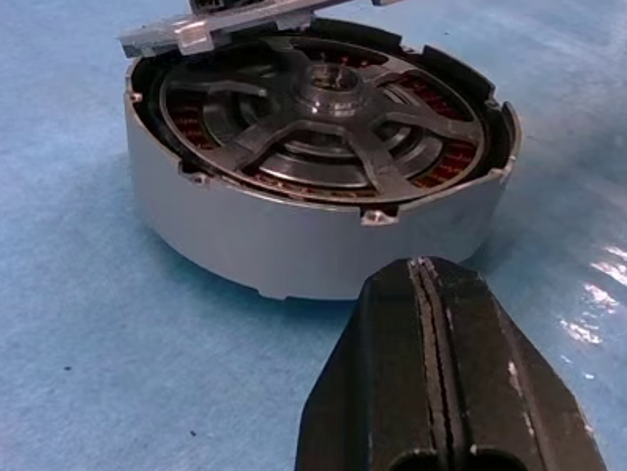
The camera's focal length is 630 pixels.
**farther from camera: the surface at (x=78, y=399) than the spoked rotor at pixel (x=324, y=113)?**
No.

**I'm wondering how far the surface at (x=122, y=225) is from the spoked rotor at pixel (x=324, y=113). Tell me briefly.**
Roughly 2.2 in in a straight line.

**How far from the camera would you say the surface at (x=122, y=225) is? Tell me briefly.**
It's about 6.1 in away.

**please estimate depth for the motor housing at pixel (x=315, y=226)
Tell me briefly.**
Its depth is about 4.7 in.

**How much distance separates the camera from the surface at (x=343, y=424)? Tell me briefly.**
Roughly 2.7 in from the viewpoint.

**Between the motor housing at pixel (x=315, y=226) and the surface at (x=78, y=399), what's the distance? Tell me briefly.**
roughly 2.1 in

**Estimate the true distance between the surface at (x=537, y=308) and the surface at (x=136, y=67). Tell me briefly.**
Approximately 4.4 in.

